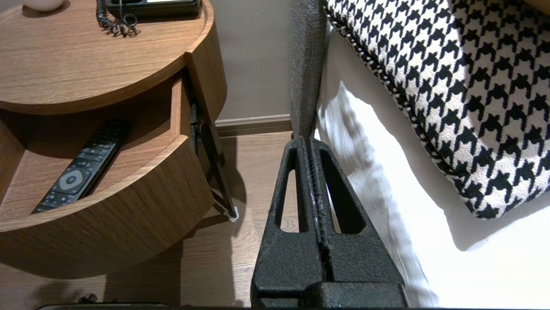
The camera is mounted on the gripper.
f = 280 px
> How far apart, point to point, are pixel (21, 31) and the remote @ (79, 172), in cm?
30.5 cm.
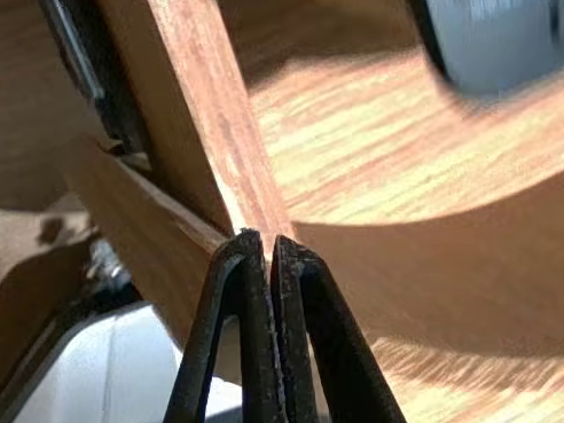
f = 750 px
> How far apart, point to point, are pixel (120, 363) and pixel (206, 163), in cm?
37.4 cm.
